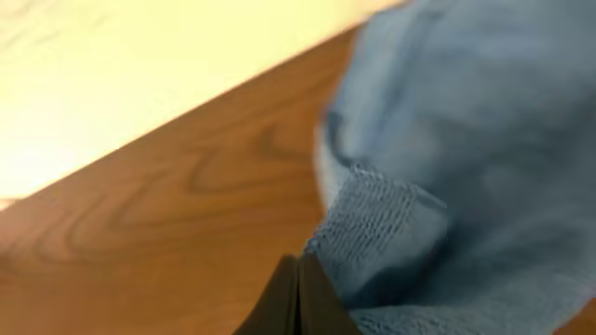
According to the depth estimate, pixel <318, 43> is 11 in from the camera.
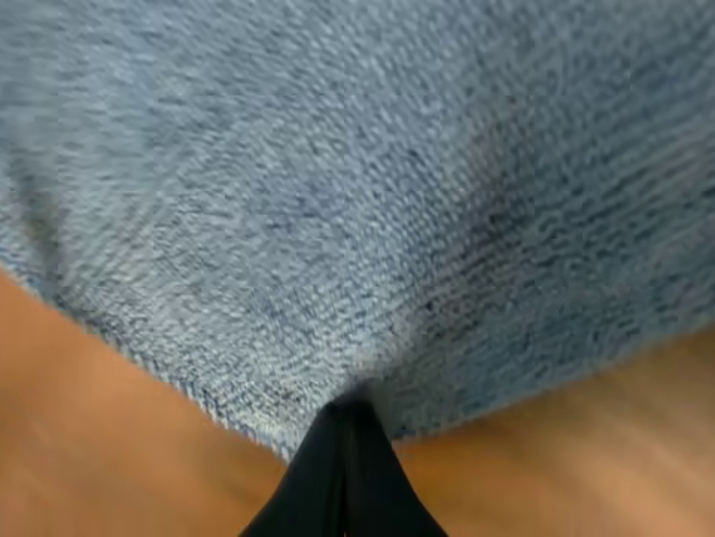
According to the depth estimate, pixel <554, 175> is 3 in from the camera.
